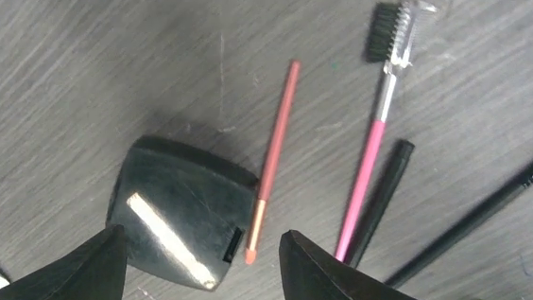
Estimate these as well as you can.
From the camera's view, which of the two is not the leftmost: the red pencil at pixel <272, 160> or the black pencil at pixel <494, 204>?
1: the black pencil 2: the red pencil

1: the black pencil

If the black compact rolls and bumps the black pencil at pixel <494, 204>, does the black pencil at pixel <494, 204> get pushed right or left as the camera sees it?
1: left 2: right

2: right

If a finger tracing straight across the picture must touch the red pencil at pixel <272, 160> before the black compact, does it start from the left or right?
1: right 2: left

1: right

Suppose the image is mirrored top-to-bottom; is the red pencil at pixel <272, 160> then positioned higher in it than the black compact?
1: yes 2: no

2: no

